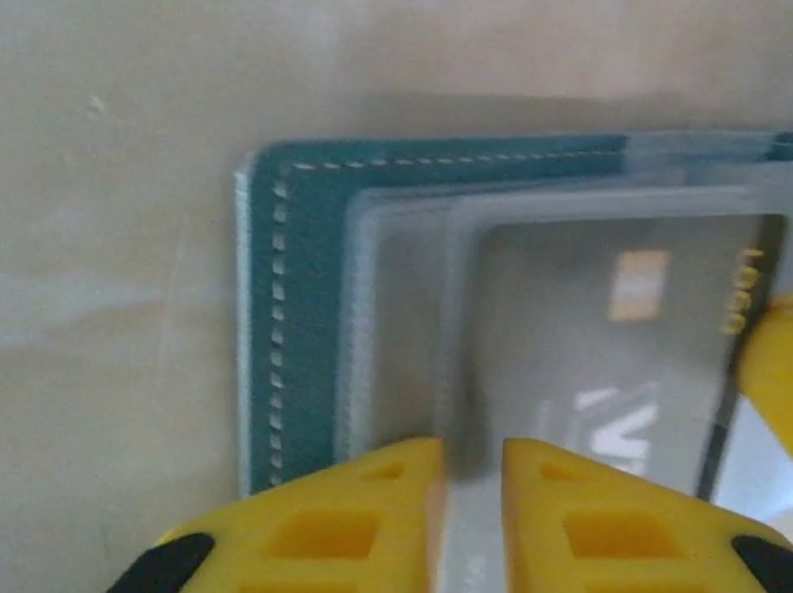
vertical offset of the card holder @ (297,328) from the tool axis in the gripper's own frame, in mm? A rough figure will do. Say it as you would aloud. Up: twenty-eight millimetres.
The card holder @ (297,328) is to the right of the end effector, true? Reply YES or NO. NO.
